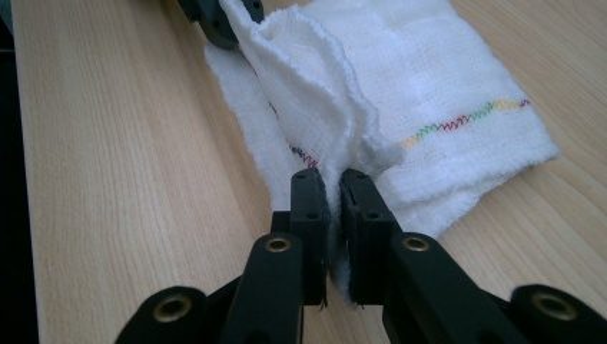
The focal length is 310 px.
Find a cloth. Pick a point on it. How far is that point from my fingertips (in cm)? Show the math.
Where the fingertips would meet: at (327, 190), depth ≈ 11.2 cm
Cloth: at (424, 105), depth ≈ 13.9 cm
Forward = object depth - fingertip depth = 13.9 - 11.2 = 2.7 cm
Right of the fingertips ≈ 4.5 cm
Down from the fingertips ≈ -3.6 cm
Distance = sqrt(forward^2 + right^2 + down^2) = sqrt(2.7^2 + 4.5^2 + (-3.6)^2) = 6.4 cm
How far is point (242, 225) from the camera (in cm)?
13.4
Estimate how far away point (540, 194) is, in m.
0.149
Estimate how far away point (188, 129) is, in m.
0.156
